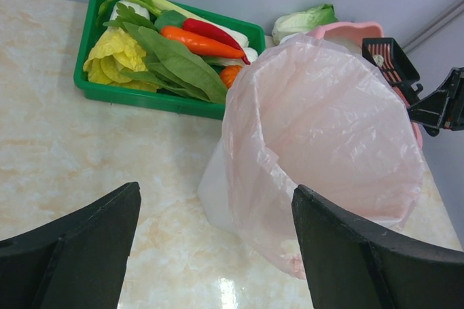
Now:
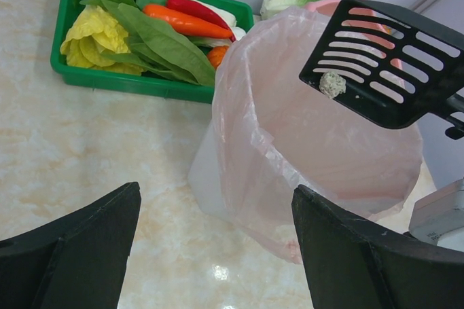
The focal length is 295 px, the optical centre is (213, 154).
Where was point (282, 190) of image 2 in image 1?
[286, 207]
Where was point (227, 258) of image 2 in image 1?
[233, 270]
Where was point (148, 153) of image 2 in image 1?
[160, 165]
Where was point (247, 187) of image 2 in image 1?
[253, 202]
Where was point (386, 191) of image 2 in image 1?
[386, 211]
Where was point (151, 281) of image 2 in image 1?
[158, 290]
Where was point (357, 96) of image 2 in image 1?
moved
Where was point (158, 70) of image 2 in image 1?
[173, 88]
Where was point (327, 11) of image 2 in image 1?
[335, 34]
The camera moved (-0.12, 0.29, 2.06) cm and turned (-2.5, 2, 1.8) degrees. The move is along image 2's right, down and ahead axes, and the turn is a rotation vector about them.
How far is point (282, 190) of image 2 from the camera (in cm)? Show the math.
Same point in image 1: (286, 207)
Lens distortion: small
Without the rotation = (286, 207) rotated by (2.5, -2, -1.8) degrees = (276, 191)
Parallax in x = 276 - 282 = -6 px, too small to triangulate
Estimated depth ≈ 25.7 cm
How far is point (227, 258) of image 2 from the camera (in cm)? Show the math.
Same point in image 1: (233, 270)
Lens distortion: small
Without the rotation = (233, 270) rotated by (2.5, -2, -1.8) degrees = (226, 255)
Parallax in y = 255 - 258 = -3 px, too small to triangulate
Estimated depth ≈ 49.2 cm
